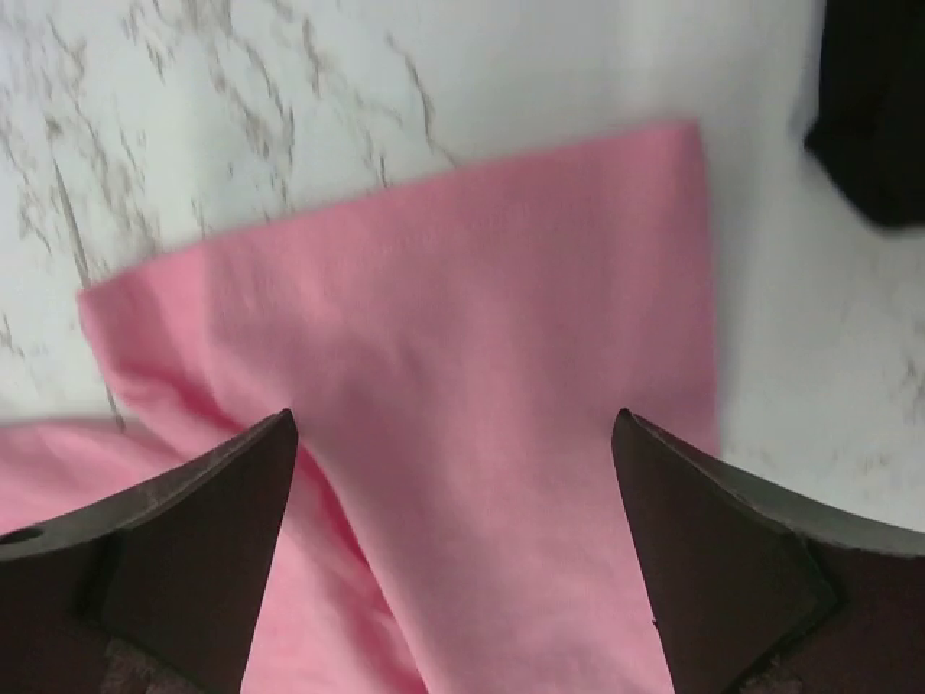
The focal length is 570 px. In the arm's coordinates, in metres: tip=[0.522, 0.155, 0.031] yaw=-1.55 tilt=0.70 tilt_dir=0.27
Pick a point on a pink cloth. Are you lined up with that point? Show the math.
Pink cloth: pixel (454, 331)
Spot straight below the gripper: (463, 411)
Gap right in the image: about -0.002 m
Gap up in the image: about 0.023 m
Image right, in the arm's axes = (cos(yaw), sin(yaw)) = (cos(-1.55), sin(-1.55)) = (0.021, -1.000)
Image up, in the arm's axes = (-sin(yaw), cos(yaw)) = (1.000, 0.021)
Move = gap right * image right + gap up * image up = -0.002 * (0.021, -1.000) + 0.023 * (1.000, 0.021) = (0.023, 0.002) m
Target = tip + move = (0.522, 0.155) + (0.023, 0.002) = (0.545, 0.157) m
Length of the move = sqrt(0.023^2 + 0.002^2) = 0.023 m
Lined up (within 0.02 m)? 0.023 >= 0.02, so no
